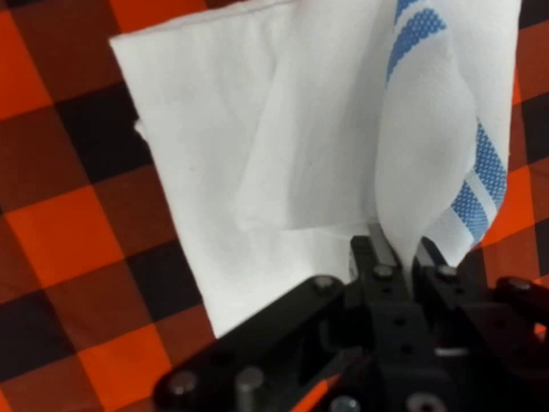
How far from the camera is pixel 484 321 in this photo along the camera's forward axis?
0.313 feet

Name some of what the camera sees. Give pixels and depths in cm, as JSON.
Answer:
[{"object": "white towel", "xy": [317, 143], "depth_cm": 19.0}]

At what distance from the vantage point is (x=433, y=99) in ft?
0.46

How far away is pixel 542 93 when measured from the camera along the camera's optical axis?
244 mm

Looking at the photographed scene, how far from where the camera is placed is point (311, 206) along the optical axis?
0.20 m

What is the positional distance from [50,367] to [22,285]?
1.92 inches

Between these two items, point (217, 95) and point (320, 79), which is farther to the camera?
point (217, 95)

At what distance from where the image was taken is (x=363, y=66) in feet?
0.55

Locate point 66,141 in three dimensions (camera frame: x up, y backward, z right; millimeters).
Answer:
(31, -209, -98)

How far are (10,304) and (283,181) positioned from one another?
152 mm

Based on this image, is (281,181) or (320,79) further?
(281,181)

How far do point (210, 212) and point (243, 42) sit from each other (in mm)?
84

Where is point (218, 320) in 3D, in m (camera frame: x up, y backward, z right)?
(-0.063, -0.233, -0.030)

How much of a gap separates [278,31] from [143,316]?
16.3 cm

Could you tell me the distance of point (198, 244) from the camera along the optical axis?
222mm

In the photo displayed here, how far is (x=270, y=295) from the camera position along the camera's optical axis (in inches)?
9.09

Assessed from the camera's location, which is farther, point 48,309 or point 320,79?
point 48,309

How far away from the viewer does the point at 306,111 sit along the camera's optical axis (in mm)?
186
